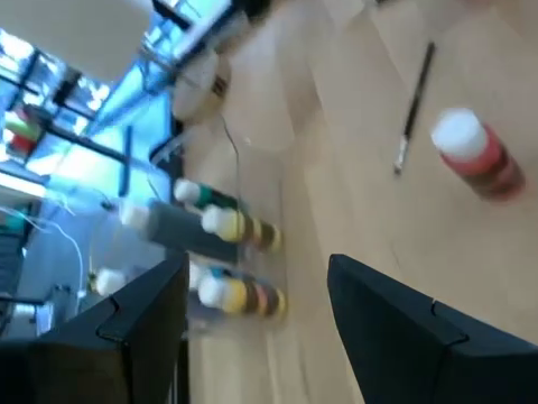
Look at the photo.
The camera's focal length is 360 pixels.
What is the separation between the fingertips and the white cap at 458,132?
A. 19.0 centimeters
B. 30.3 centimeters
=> A
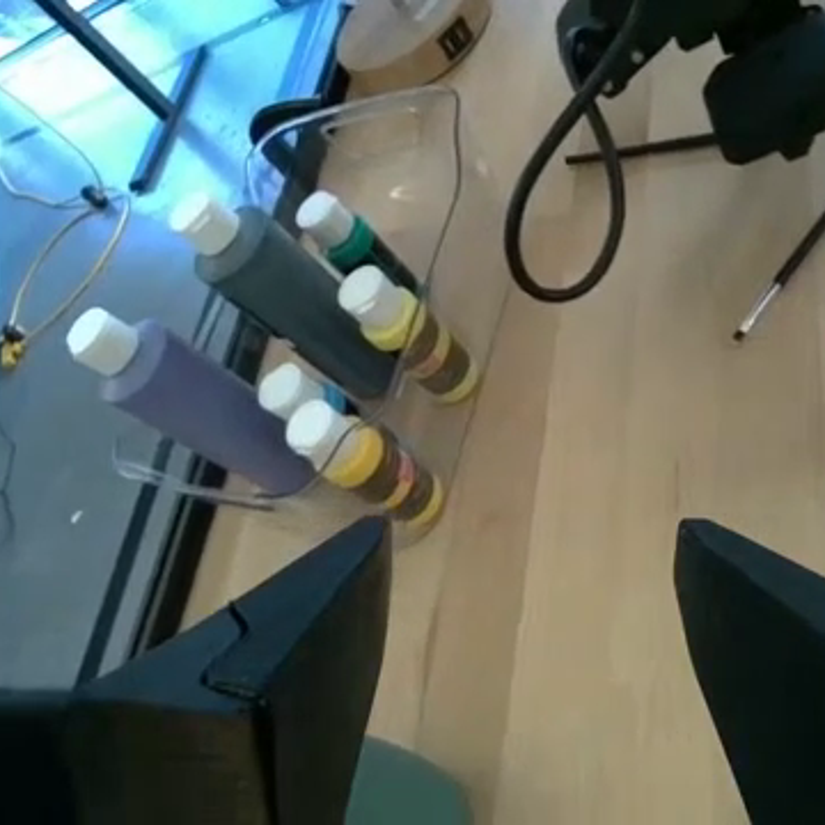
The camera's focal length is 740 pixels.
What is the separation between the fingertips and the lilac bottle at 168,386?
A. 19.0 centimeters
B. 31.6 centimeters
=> B
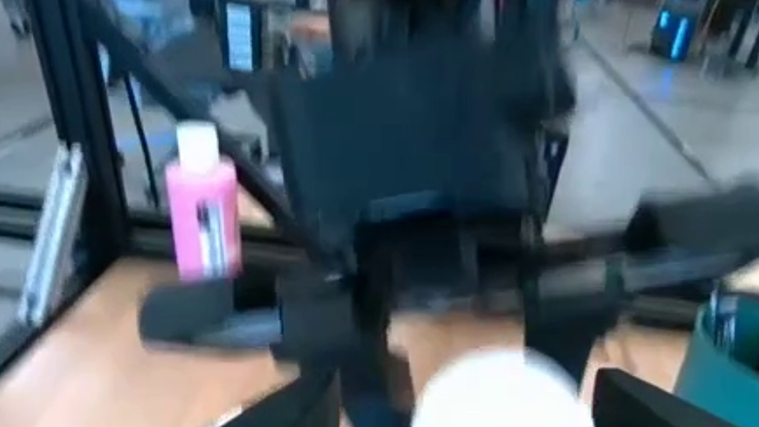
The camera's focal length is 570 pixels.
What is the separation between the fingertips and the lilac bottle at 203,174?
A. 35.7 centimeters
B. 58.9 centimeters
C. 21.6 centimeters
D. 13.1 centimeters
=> A
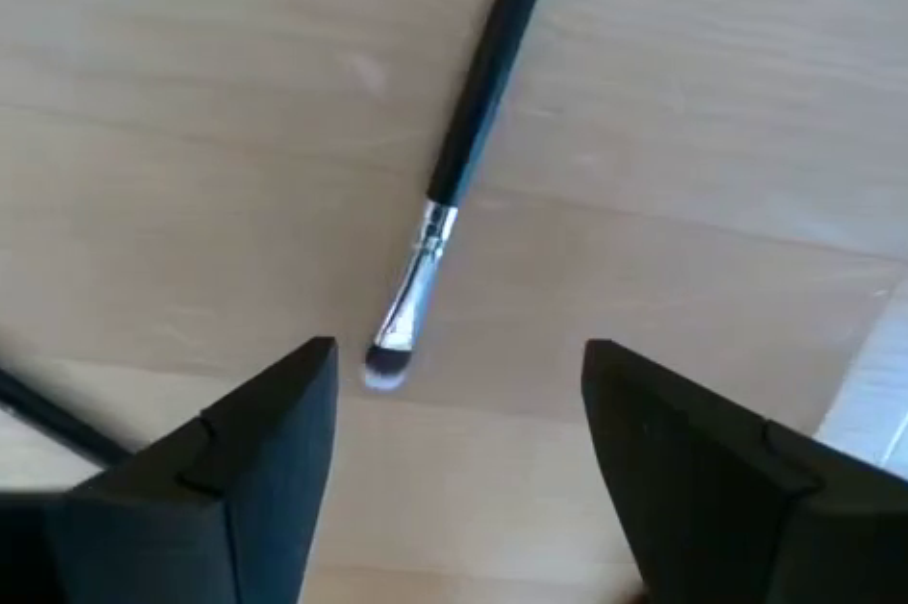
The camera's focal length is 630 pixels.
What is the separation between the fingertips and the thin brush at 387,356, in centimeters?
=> 1.9 centimeters.
